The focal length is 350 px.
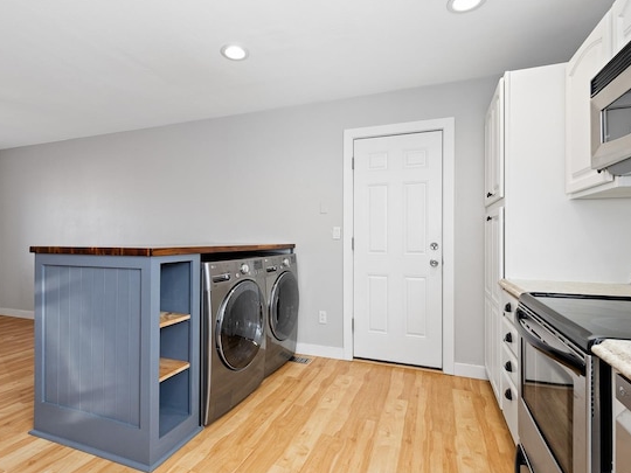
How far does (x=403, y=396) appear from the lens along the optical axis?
7.86ft

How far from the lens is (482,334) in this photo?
2733mm

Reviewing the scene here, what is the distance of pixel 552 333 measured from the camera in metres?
1.13

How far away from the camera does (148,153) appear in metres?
3.97

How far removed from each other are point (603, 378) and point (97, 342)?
78.2 inches

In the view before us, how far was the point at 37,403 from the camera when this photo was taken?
1830 millimetres

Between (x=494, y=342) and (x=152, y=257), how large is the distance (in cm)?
208

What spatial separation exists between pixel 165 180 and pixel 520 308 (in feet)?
11.9

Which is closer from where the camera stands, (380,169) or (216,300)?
(216,300)

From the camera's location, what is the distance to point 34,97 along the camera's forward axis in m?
3.06

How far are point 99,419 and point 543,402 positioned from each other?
1.96 m

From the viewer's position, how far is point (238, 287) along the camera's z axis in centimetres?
213

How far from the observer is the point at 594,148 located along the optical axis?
4.84 feet

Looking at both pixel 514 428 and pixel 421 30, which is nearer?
pixel 514 428

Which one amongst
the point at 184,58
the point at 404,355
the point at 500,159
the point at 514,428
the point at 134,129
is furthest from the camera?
the point at 134,129

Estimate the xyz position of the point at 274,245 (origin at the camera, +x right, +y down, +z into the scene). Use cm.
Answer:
(-35, 8, 285)

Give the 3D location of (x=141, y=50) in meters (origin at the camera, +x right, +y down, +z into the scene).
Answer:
(-1.18, -1.26, 2.31)

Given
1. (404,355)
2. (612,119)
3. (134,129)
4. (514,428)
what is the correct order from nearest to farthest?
(612,119)
(514,428)
(404,355)
(134,129)

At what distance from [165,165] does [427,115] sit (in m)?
2.81

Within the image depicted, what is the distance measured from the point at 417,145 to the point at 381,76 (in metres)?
0.63

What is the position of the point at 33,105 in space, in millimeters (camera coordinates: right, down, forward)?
(-2729, -1263, 3247)

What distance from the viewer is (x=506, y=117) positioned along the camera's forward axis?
2042 mm

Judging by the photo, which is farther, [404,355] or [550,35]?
[404,355]
